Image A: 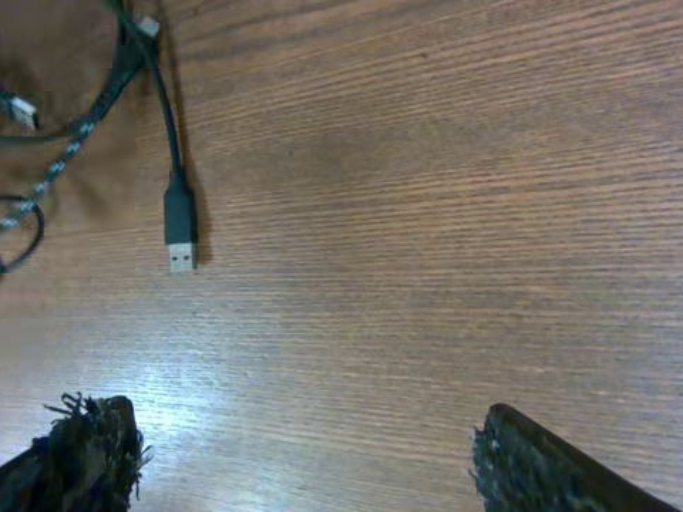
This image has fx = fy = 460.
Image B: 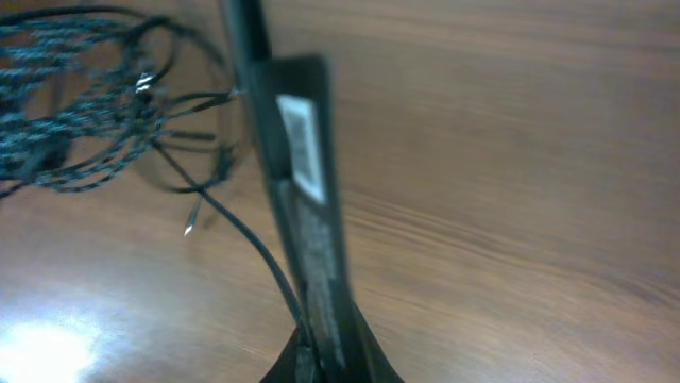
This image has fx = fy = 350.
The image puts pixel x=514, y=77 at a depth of 44.8 centimeters.
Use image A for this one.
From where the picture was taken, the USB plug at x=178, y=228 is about 21.6 centimeters away.
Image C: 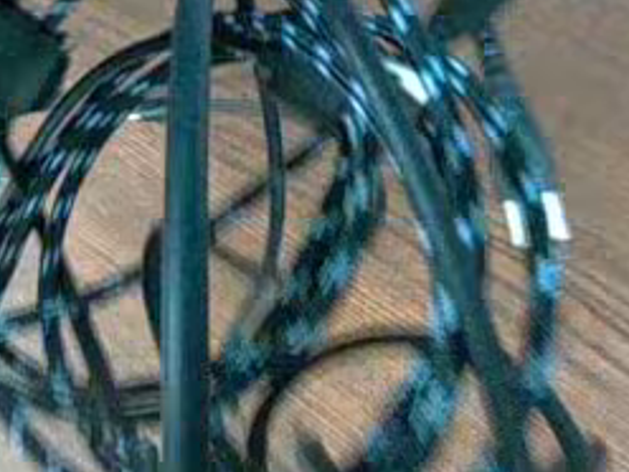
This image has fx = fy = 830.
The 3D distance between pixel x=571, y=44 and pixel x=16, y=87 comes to 24.3 centimeters.
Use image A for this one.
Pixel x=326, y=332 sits 19.8 centimeters from the camera.
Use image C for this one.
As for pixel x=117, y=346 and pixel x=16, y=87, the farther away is pixel x=117, y=346.
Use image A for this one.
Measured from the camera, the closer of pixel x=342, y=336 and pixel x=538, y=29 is pixel x=538, y=29.
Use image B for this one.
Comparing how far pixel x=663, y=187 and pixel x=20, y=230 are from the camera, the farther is pixel x=20, y=230.
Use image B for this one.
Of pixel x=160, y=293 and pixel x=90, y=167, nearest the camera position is pixel x=160, y=293.
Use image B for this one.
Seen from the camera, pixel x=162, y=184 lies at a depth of 46.2 centimeters.
